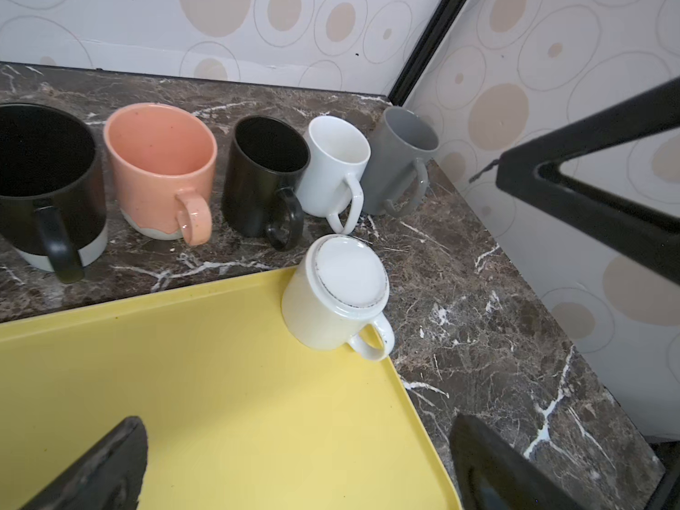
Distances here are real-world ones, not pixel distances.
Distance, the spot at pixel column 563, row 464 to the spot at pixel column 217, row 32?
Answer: Close to 27.9 in.
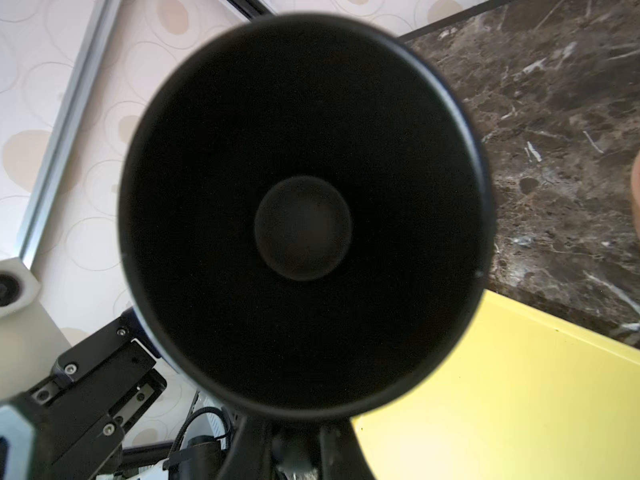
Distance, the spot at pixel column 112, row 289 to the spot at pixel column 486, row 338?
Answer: Close to 25.9 in.
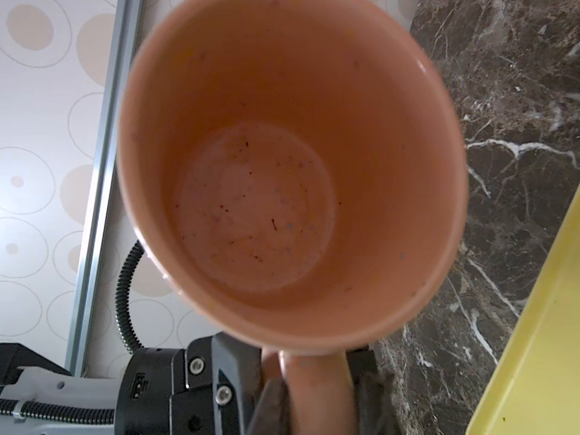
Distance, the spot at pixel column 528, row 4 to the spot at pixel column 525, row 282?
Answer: Close to 9.7 in.
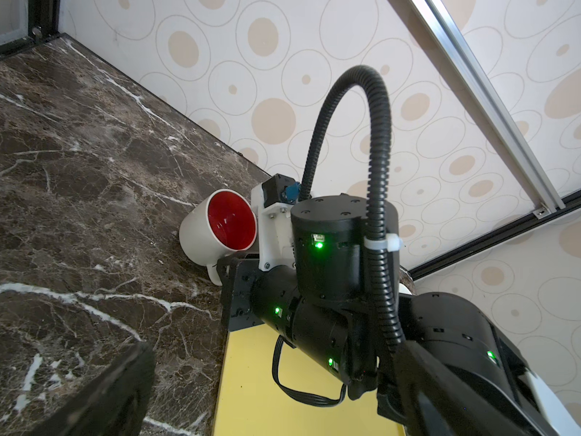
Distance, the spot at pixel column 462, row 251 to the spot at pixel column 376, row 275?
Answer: Close to 36.3 in.
